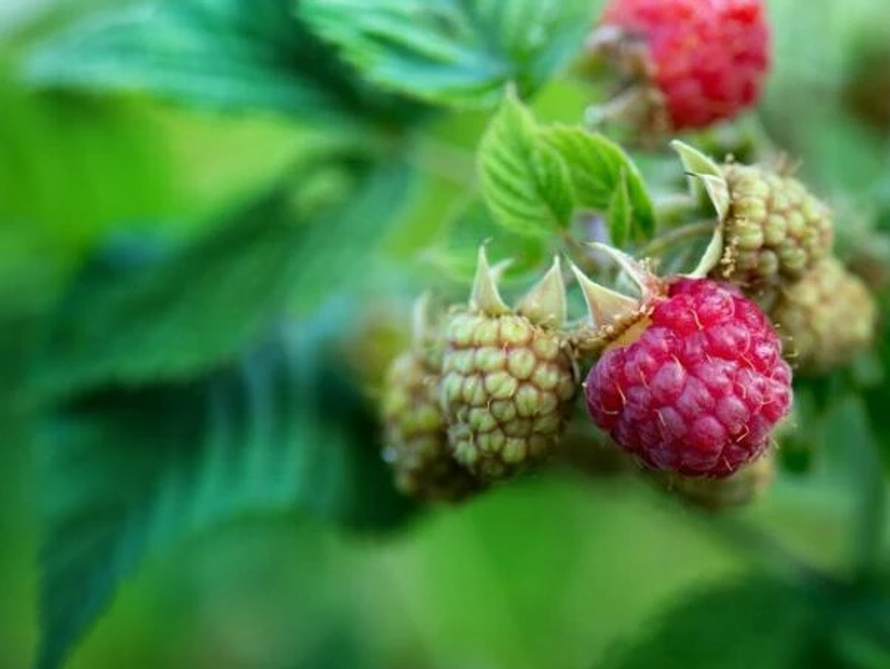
Measure the straight-line distance from the red raspberry at (694, 382) to the raspberry cluster at (674, 326).
5 mm
nearer the camera? the raspberry cluster at (674, 326) or the green leaf at (226, 39)
A) the raspberry cluster
B) the green leaf
A
How far is the thin branch at (677, 237) from me, looking through this camera?
A) 386 mm
B) 194 mm
C) 768 mm
B
How long would a straight line from the unripe green raspberry at (507, 378) to the thin branch at (677, 237) be?
21 mm
What's the distance from my viewpoint to the red raspberry at (694, 382)?
A) 381 mm
B) 179 mm
C) 39 mm
D) 84 mm
B
Under 86 mm from the camera, the unripe green raspberry at (507, 378)?
A) Yes
B) No
B
how far apart the green leaf at (226, 39) and the spot at pixel (76, 520)
A) 20 mm
B) 34 mm
C) 57 mm
D) 12 mm
C
Which sits in front relative to the camera, the spot at pixel (76, 520) or the spot at pixel (689, 398)?
A) the spot at pixel (76, 520)
B) the spot at pixel (689, 398)
B
